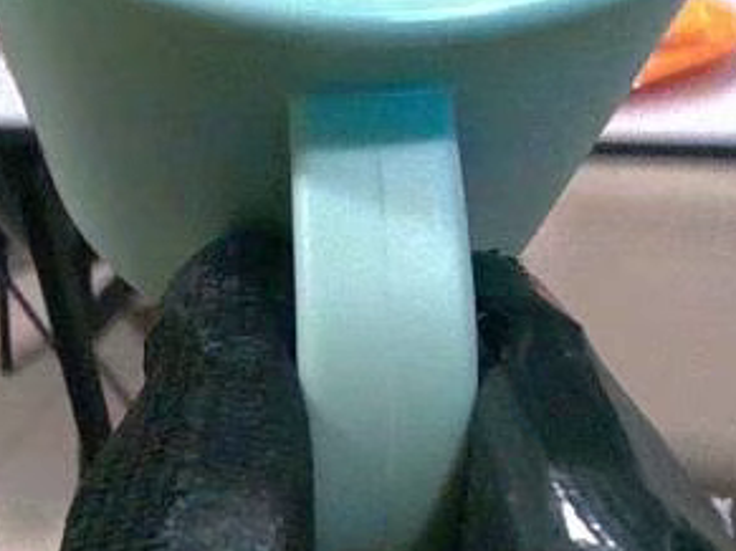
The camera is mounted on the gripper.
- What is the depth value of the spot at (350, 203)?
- 7.2 cm.
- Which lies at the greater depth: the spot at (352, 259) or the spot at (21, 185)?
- The spot at (21, 185).
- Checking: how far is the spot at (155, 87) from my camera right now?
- 7.5 cm.
